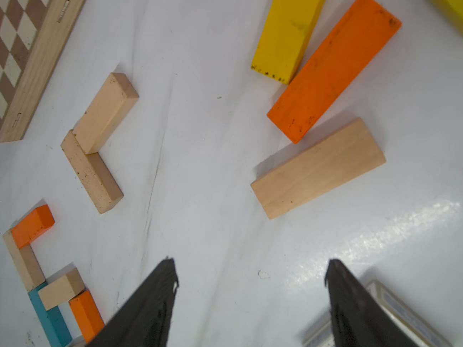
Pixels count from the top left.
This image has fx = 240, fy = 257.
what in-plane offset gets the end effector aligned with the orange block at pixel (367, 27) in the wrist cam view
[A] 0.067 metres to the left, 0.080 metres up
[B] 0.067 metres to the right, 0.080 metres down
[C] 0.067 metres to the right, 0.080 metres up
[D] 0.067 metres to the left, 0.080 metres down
C
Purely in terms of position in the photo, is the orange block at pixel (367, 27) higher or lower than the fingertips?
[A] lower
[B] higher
B
